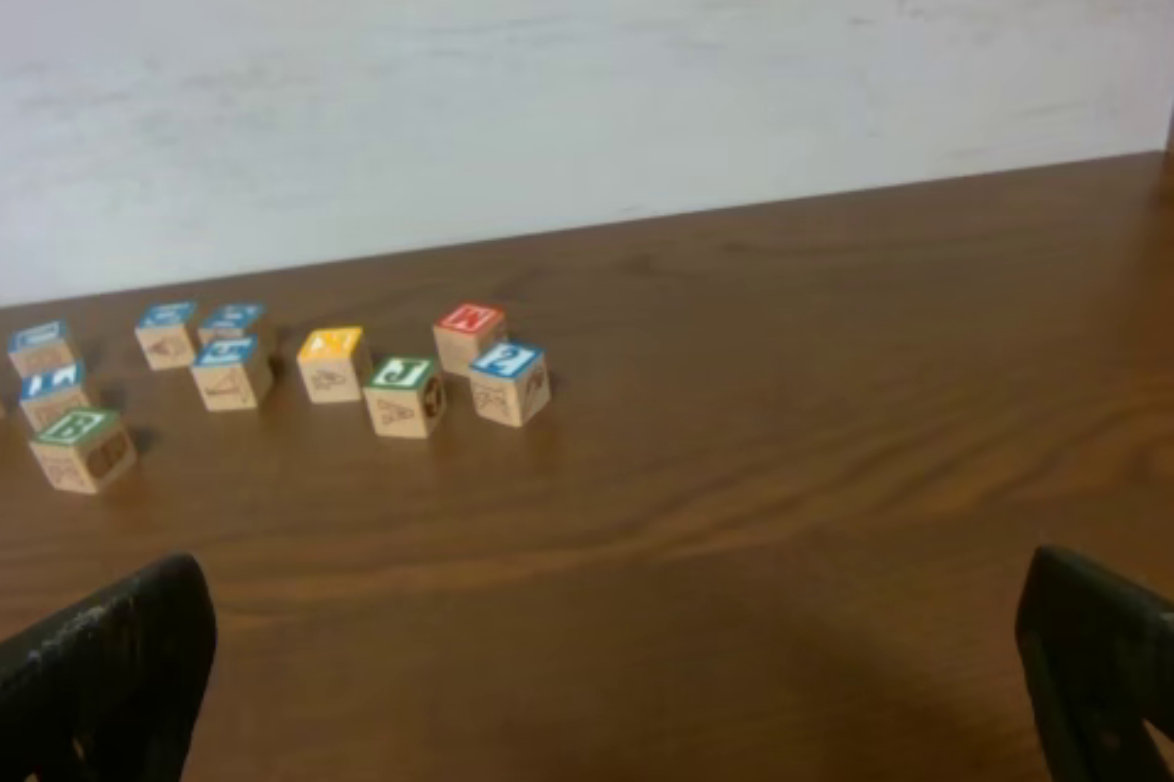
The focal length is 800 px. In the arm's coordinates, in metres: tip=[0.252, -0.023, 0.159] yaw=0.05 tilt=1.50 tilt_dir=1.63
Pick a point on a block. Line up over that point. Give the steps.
Block: at (84, 449)
Where the gripper would land: below the image
Gap right in the image ≈ -0.273 m
Gap up in the image ≈ 0.243 m
Image right, in the arm's axes = (cos(yaw), sin(yaw)) = (cos(0.05), sin(0.05)) = (0.999, 0.050)
Image up, in the arm's axes = (-sin(yaw), cos(yaw)) = (-0.050, 0.999)
Move = gap right × image right + gap up × image up = -0.273 × (0.999, 0.050) + 0.243 × (-0.050, 0.999) = (-0.285, 0.229) m
Target = tip + move = (0.252, -0.023) + (-0.285, 0.229) = (-0.033, 0.206) m
Length of the move = √((-0.285)² + 0.229²) = 0.366 m
Already lined up (within 0.02 m)? 0.366 ≥ 0.02, so no
